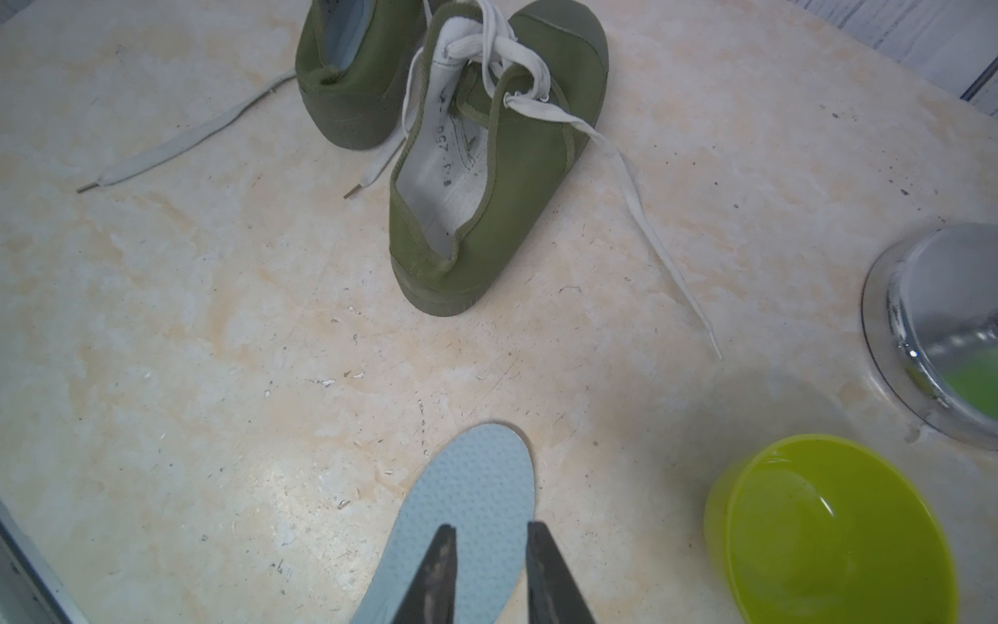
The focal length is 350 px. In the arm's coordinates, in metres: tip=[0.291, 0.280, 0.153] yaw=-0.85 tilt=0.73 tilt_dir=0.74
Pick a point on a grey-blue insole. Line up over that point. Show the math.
Grey-blue insole: pixel (473, 490)
Where the gripper would land: (498, 473)
Error right in the picture: about -0.016 m
Error up in the picture: about -0.010 m
Picture right, in the arm's axes = (cos(yaw), sin(yaw)) = (cos(-0.85), sin(-0.85)) = (0.660, -0.751)
Picture up, in the arm's axes = (-sin(yaw), cos(yaw)) = (0.751, 0.660)
Move = error right * picture right + error up * picture up = -0.016 * (0.660, -0.751) + (-0.010) * (0.751, 0.660) = (-0.018, 0.005) m
New position = tip + move = (0.291, 0.280) + (-0.018, 0.005) = (0.273, 0.285) m
Length of the move = sqrt((-0.018)^2 + 0.005^2) = 0.019 m
Lined up to begin with (within 0.02 m)? 0.019 < 0.02, so yes
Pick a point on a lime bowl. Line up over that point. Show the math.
Lime bowl: pixel (823, 531)
Where the gripper would land: (498, 473)
Error right in the picture: about 0.200 m
Error up in the picture: about -0.029 m
Picture right, in the arm's axes = (cos(yaw), sin(yaw)) = (cos(-0.85), sin(-0.85)) = (0.660, -0.751)
Picture up, in the arm's axes = (-sin(yaw), cos(yaw)) = (0.751, 0.660)
Move = error right * picture right + error up * picture up = 0.200 * (0.660, -0.751) + (-0.029) * (0.751, 0.660) = (0.110, -0.169) m
New position = tip + move = (0.291, 0.280) + (0.110, -0.169) = (0.401, 0.111) m
Length of the move = sqrt(0.110^2 + (-0.169)^2) = 0.202 m
Lined up to begin with (within 0.02 m)? 0.202 >= 0.02, so no
